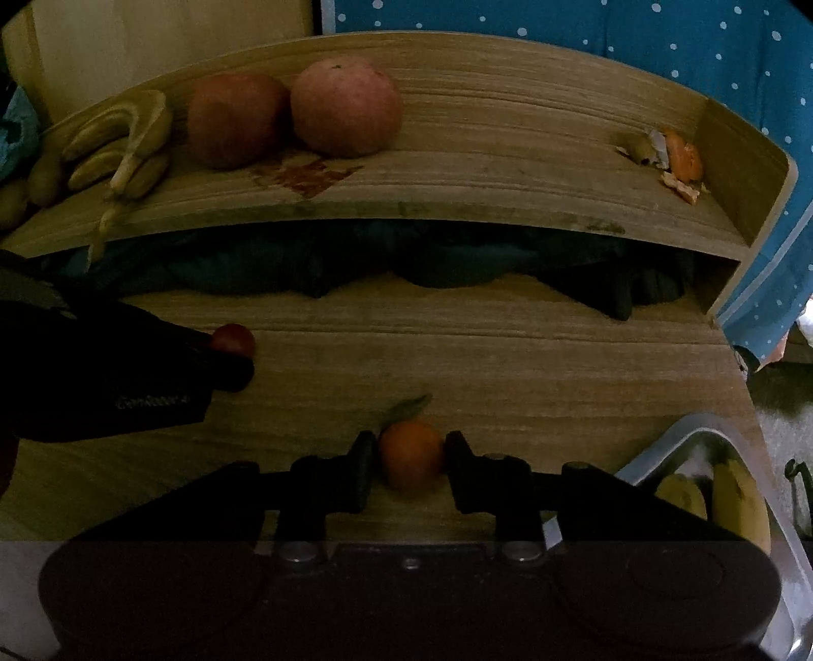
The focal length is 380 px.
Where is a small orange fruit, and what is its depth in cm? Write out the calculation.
Location: (410, 446)
Opposite edges: (408, 420), (416, 488)
Size in pixels = √((416 − 408)² + (488 − 420)²) = 68 px
Actual size ≈ 2.6 cm
Depth = focal length × actual size / size in pixels = 380 × 2.6 / 68 = 14.5 cm
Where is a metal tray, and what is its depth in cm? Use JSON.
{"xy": [698, 441], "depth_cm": 15.3}
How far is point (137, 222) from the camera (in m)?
0.179
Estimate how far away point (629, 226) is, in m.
0.172
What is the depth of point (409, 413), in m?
0.181
